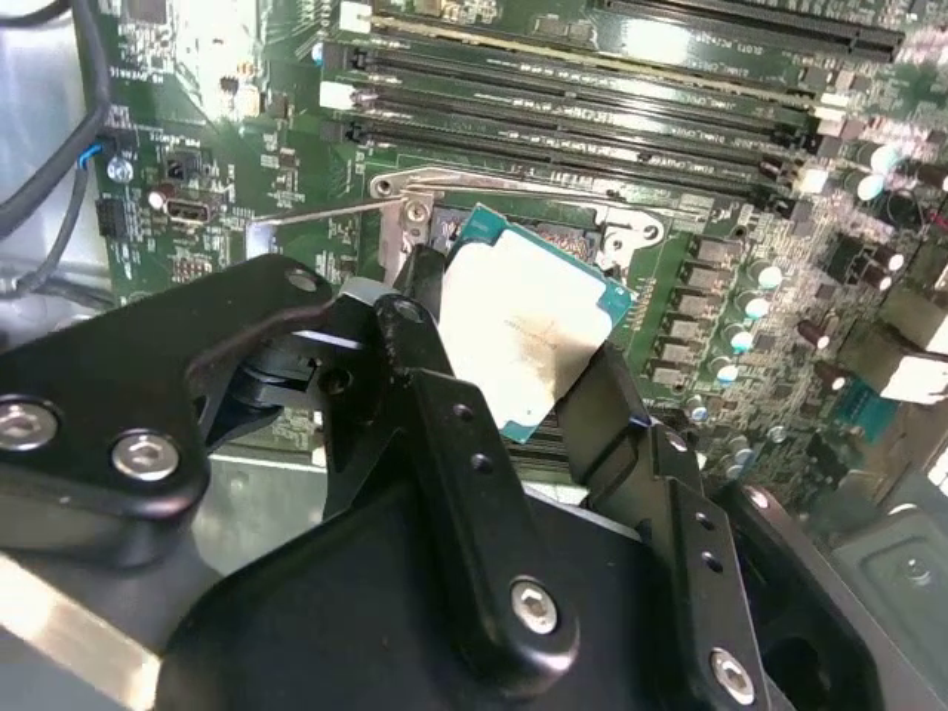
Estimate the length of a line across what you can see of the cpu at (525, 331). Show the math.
Real size: about 4.3 cm
Edges: (445, 270), (580, 373)
Apparent size = sqrt((580 - 445)^2 + (373 - 270)^2) = 170 px
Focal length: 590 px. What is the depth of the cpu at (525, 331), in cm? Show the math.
Distance from the camera = focal length * real size / apparent size = 590 * 4.3 / 170 = 14.9 cm
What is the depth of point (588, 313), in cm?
14.1
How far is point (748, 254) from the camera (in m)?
0.213
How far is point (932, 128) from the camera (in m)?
0.191
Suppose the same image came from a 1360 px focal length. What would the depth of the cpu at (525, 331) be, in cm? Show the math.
Distance from the camera = focal length * real size / apparent size = 1360 * 4.3 / 170 = 34.4 cm
